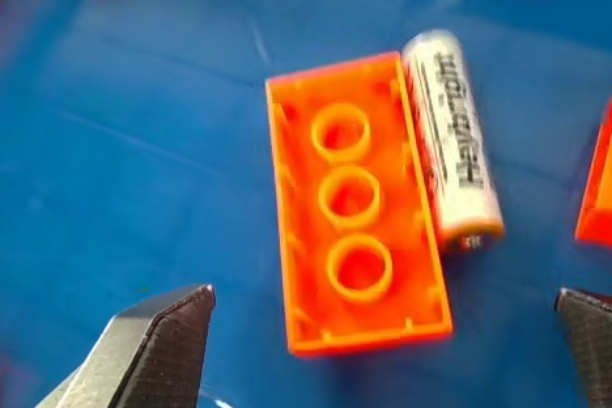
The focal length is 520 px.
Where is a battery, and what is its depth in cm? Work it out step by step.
Position in the image: (454, 135)
Edge pixels: (423, 141), (480, 130)
Size in pixels = √((480 - 423)² + (141 - 130)²) = 58 px
Physical size ≈ 1.3 cm
Depth = focal length × physical size / size in pixels = 520 × 1.3 / 58 = 11.7 cm
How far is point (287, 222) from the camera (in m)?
0.110
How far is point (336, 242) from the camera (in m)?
0.110
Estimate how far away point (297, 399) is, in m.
0.116
